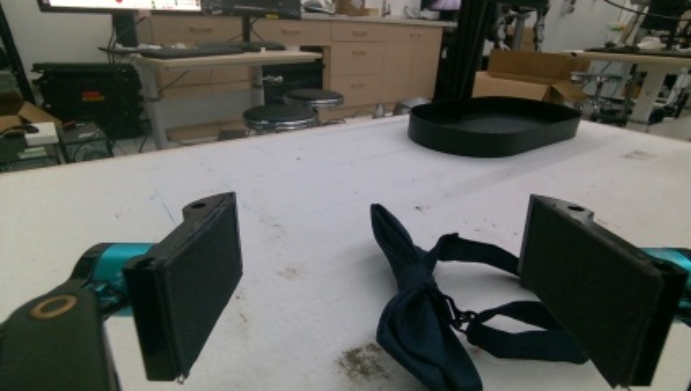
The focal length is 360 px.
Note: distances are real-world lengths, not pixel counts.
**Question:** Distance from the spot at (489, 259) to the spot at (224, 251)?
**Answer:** 0.174 m

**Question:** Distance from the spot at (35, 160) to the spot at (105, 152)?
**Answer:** 0.222 m

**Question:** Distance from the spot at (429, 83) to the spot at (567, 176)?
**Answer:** 3.652 m

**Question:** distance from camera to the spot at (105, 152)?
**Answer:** 1.381 m

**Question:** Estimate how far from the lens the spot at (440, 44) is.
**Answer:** 3.656 m

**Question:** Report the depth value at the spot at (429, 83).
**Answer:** 3.767 m

